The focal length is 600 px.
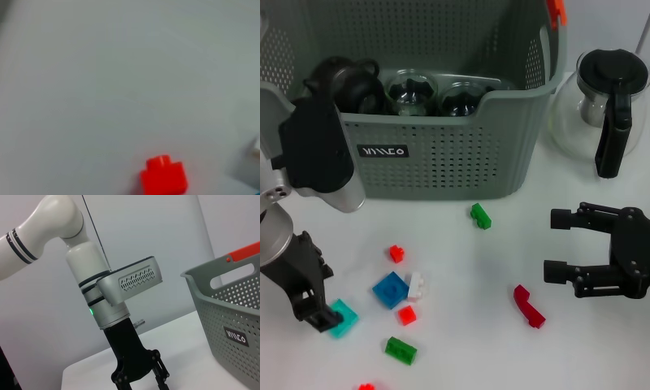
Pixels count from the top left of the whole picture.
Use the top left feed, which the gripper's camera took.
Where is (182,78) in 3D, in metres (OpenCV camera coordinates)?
(0.020, -0.007, 0.235)

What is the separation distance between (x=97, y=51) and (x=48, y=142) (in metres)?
0.041

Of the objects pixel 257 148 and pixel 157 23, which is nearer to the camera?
pixel 257 148

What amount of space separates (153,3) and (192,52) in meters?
0.026

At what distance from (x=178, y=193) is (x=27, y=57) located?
81mm

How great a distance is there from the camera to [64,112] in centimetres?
23.2

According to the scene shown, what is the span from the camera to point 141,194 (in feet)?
0.728

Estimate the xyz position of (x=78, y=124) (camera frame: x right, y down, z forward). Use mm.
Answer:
(-20, 11, 230)

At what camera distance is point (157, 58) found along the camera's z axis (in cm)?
23.7

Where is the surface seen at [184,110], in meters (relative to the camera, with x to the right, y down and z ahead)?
(0.021, 0.005, 0.231)

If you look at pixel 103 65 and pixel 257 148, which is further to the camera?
pixel 103 65

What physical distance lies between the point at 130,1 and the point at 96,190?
0.256ft

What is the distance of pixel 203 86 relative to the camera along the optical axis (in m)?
0.233

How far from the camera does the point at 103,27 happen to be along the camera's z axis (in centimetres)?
24.2

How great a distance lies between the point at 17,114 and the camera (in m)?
0.232

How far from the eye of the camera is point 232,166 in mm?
224

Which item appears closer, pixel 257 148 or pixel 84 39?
pixel 257 148

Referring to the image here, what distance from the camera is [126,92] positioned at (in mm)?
234

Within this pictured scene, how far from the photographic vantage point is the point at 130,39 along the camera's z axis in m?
0.240

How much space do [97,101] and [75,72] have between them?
1.5cm

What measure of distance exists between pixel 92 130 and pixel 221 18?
6.9 cm
